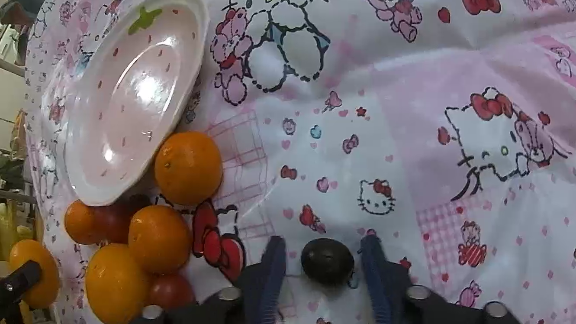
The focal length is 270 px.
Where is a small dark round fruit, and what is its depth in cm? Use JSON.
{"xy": [326, 258], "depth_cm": 11.3}
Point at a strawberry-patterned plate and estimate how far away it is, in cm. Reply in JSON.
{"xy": [136, 84], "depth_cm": 19.0}
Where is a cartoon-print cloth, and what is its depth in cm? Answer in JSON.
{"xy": [448, 75], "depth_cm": 13.0}
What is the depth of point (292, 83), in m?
0.149
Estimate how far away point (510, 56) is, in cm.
12.0
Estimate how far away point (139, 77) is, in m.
0.191
